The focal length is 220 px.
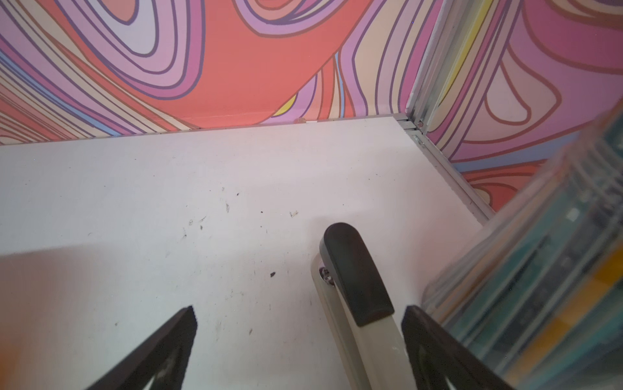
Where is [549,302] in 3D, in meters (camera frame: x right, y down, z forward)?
(0.105, 0.042, 0.092)

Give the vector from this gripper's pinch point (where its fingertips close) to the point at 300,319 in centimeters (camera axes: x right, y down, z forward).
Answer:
(-0.2, 4.1, 7.7)

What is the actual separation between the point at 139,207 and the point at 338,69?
33.5 cm

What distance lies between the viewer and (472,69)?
31.5cm

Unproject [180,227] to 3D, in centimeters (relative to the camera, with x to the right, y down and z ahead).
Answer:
(-12.8, 3.2, 22.9)

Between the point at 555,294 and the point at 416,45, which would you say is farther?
the point at 416,45

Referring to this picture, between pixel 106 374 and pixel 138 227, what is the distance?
20.5 centimetres

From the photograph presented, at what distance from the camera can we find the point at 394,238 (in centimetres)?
22.3

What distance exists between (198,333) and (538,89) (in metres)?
0.411

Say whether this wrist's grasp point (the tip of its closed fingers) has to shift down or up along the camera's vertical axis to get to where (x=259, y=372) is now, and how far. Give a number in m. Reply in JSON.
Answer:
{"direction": "down", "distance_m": 0.063}

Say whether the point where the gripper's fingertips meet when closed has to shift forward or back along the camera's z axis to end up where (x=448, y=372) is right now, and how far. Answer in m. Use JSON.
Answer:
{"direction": "back", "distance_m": 0.029}

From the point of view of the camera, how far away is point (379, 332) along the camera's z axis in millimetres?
127

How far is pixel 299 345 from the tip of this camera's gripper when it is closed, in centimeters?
8.4

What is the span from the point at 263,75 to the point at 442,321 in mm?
361

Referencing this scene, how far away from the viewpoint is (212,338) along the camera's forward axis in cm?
16.3

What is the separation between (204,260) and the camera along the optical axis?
0.205m

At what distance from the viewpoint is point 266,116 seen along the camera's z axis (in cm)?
39.2

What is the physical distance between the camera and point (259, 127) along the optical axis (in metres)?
0.367

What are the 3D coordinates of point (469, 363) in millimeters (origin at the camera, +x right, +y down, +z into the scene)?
(48, 45, 62)

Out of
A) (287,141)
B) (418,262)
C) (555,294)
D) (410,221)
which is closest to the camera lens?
(555,294)

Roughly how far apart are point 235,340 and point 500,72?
1.347ft

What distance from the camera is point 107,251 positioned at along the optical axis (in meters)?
0.210

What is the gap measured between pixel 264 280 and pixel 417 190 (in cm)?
20.6

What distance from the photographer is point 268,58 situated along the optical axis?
1.085 ft

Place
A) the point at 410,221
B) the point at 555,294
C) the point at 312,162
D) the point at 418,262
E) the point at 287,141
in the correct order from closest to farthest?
1. the point at 555,294
2. the point at 418,262
3. the point at 410,221
4. the point at 312,162
5. the point at 287,141

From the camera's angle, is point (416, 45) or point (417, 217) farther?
point (416, 45)

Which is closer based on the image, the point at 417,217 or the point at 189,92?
the point at 417,217
